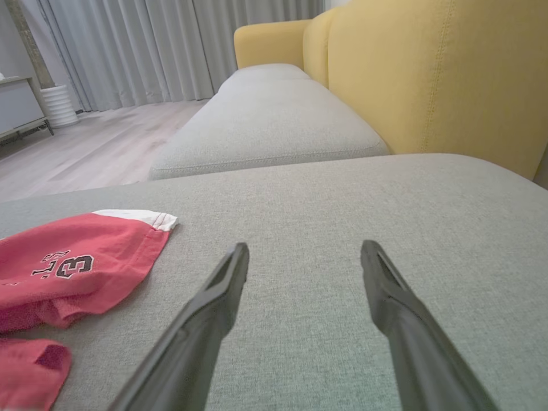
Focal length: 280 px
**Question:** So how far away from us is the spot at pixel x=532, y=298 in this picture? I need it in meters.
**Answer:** 0.178 m

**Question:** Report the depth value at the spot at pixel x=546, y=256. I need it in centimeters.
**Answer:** 21.0 cm

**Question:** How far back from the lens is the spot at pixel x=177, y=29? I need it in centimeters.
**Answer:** 333.6 cm

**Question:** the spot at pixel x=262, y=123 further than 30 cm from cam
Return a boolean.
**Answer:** true

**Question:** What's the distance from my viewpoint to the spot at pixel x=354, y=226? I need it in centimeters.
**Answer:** 26.9 cm

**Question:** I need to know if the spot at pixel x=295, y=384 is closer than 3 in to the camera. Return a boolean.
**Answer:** false

